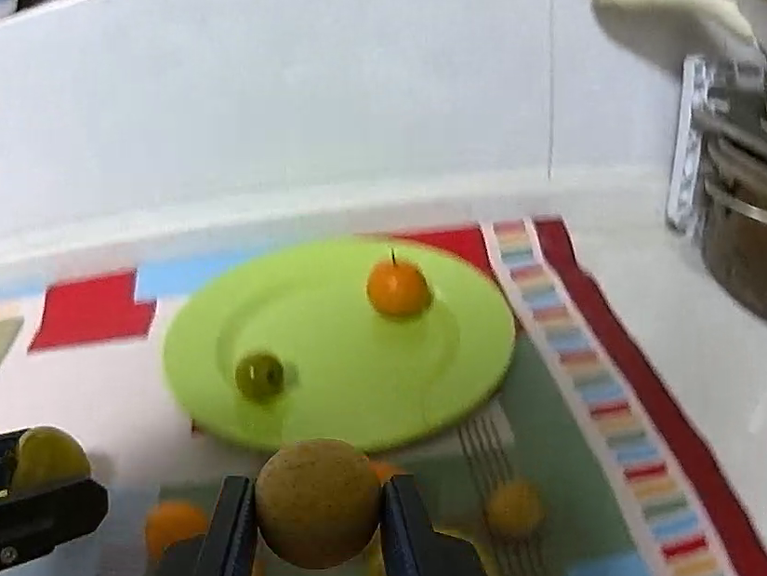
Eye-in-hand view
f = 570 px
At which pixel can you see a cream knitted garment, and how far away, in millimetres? Not in view.
